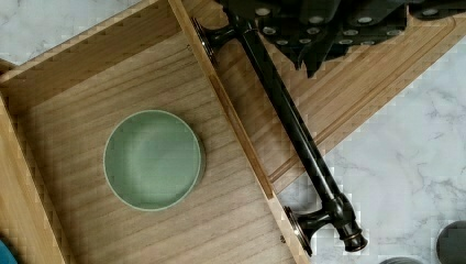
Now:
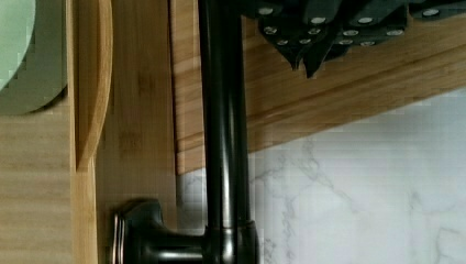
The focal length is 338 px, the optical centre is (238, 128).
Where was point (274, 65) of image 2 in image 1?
[301, 117]
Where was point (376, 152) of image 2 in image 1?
[370, 140]
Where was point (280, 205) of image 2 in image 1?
hidden
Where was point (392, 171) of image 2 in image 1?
[382, 146]
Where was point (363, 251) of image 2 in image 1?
[386, 192]
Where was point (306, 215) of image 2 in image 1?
[350, 187]
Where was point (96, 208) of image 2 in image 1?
[282, 210]
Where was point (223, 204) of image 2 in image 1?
[326, 189]
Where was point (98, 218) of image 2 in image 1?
[284, 214]
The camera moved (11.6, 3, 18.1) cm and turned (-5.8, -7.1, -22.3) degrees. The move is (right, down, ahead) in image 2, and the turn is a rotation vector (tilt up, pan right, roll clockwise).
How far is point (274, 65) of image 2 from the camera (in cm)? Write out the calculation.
In image 1: (301, 117)
Lens distortion: small
Without the rotation = (301, 117) rotated by (5.8, 7.1, 22.3) degrees = (351, 116)
Disparity in x = 351 - 274 = 77 px
Pixels from centre = 351 - 238 = 113 px
Depth = (focal length × move right - pixels from centre × move ahead) / disparity = (338 × 11.6 - 113 × 18.1) / 77 = (3920.8 - 2045.3) / 77 = 1875.5 / 77 = 24.4 cm
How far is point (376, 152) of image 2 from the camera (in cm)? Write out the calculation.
In image 1: (370, 140)
Lens distortion: small
Without the rotation = (370, 140) rotated by (5.8, 7.1, 22.3) degrees = (410, 166)
Disparity in x = 410 - 376 = 34 px
Pixels from centre = 410 - 238 = 172 px
Depth = (focal length × move right - pixels from centre × move ahead) / disparity = (338 × 11.6 - 172 × 18.1) / 34 = (3920.8 - 3113.2) / 34 = 807.6 / 34 = 23.8 cm
